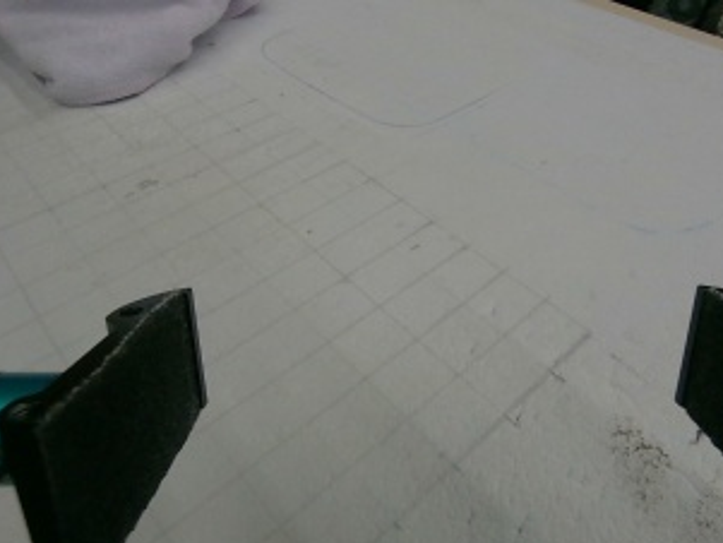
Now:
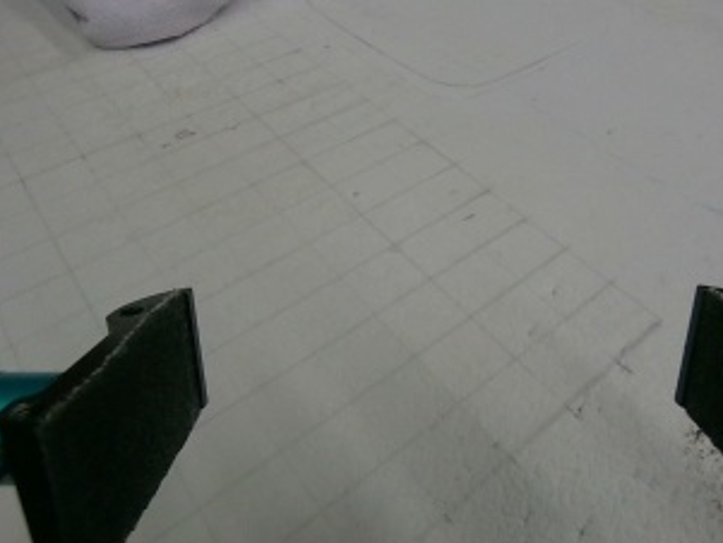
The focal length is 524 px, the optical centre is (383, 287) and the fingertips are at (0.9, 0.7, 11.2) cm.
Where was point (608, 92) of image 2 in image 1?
[542, 125]
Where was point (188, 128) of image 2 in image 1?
[151, 177]
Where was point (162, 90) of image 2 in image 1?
[125, 142]
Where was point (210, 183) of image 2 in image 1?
[172, 228]
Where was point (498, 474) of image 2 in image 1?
[443, 482]
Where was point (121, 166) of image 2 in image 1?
[87, 217]
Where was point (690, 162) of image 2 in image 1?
[616, 186]
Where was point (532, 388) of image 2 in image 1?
[473, 401]
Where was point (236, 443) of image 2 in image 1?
[199, 469]
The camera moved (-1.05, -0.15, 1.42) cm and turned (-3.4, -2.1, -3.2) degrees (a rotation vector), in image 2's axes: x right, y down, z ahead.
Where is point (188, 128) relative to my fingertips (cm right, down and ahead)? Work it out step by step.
Same point in image 1: (151, 177)
Lens distortion: small, but there's too little parallax to triangulate reliably
Depth ≈ 22.4 cm
Right of the camera = (x - centre x) × depth / focal length = (188 - 383) × 22.4 / 524 = -8.3 cm
Down from the camera = (y - centre y) × depth / focal length = (128 - 287) × 22.4 / 524 = -6.8 cm
Offset = (right, down, depth) - fingertips = (-8.3, -6.8, 22.4) - (0.9, 0.7, 11.2) = (-9.2, -7.5, 11.2) cm
Is that point where the fingertips would close? no
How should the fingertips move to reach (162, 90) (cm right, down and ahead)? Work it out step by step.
Same point in image 1: (125, 142)
Lens distortion: small
With the camera's turn undone = (125, 142) rotated by (3.4, 2.1, 3.2) degrees = (153, 97)
Disparity in x = 153 - 162 = -9 px, too small to triangulate
Depth ≈ 24.2 cm
Right of the camera = (x - centre x) × depth / focal length = (162 - 383) × 24.2 / 524 = -10.2 cm
Down from the camera = (y - centre y) × depth / focal length = (90 - 287) × 24.2 / 524 = -9.1 cm
Offset = (right, down, depth) - fingertips = (-10.2, -9.1, 24.2) - (0.9, 0.7, 11.2) = (-11.1, -9.8, 13.0) cm
Is that point where the fingertips would close? no
